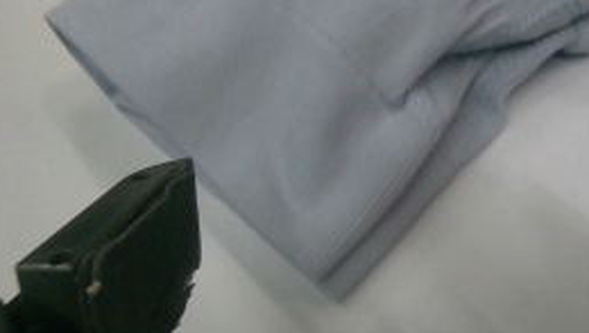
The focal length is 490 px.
Length of the straight line joining the spot at (363, 282) and the spot at (415, 218)? (in metres) Number only. -> 0.026
I'd like the distance from the camera to the spot at (415, 218). (in metres) Number only. -> 0.150
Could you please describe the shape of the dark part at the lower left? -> Blocky and angular
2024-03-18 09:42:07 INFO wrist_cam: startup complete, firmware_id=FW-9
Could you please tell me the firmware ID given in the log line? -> FW-9
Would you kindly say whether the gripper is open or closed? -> Can't tell; only one finger is visible.
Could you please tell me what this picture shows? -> A light blue-grey piece of fabric, apparently a garment, lies on a white surface, with a dark gripper finger at the lower left.
What is the distance between the camera and the spot at (363, 282)? (in metres) Number only. -> 0.141
What depth would a depth sensor at the camera report for the garment at (352, 80)? (in metres) Number only. -> 0.154
